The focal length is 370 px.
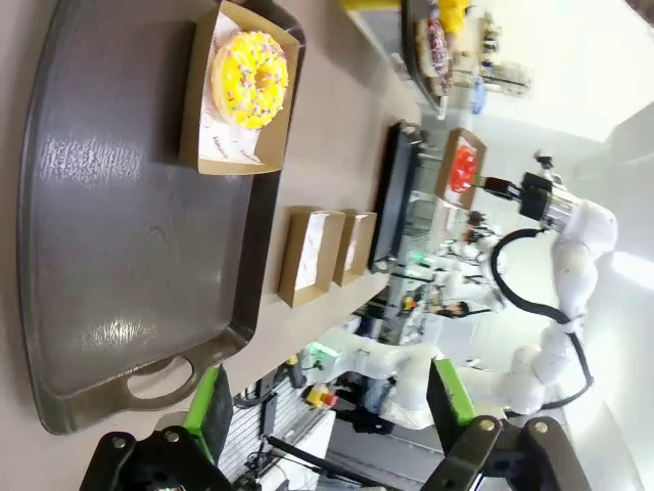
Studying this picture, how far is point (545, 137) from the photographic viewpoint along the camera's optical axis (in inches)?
151.39

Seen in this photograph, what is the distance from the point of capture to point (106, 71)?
0.674 feet

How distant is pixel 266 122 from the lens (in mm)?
341

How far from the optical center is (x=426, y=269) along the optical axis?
2956 mm

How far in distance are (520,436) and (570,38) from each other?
520.1 centimetres

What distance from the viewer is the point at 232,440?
2.619 feet

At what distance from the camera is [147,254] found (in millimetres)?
292

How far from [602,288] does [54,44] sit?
3.937 meters

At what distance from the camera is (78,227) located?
22.3cm

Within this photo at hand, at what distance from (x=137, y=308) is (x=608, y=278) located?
148.71 inches

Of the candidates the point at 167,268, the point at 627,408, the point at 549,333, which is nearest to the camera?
the point at 167,268

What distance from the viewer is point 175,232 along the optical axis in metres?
0.317

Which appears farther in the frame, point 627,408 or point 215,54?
point 627,408

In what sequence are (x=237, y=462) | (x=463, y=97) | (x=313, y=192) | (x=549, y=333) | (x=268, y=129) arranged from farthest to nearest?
1. (x=463, y=97)
2. (x=237, y=462)
3. (x=549, y=333)
4. (x=313, y=192)
5. (x=268, y=129)

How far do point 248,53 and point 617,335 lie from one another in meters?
3.329

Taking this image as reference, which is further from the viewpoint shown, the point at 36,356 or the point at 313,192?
the point at 313,192

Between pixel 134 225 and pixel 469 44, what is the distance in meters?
4.505

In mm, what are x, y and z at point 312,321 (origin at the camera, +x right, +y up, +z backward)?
(-26, -131, -677)

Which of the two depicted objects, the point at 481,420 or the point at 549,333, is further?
the point at 549,333

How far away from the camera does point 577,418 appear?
8.003ft

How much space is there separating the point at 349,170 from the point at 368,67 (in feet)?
0.663

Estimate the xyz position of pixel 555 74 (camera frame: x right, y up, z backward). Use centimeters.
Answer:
(284.1, 218.9, -359.2)

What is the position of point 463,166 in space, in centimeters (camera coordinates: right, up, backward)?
(25.5, 15.7, -64.3)
